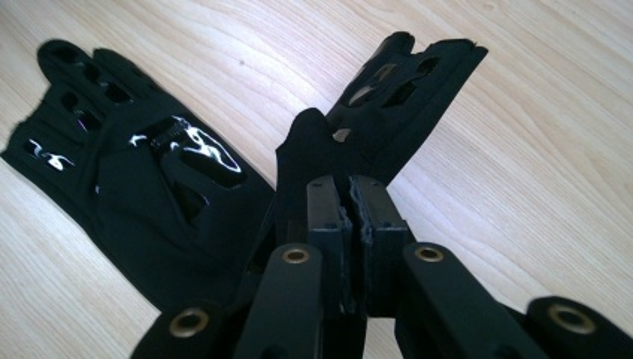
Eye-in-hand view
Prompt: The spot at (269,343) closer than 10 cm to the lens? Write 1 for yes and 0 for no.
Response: 1

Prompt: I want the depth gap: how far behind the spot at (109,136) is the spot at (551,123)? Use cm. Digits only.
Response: 4.5

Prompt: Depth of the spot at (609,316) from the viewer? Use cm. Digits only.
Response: 21.3

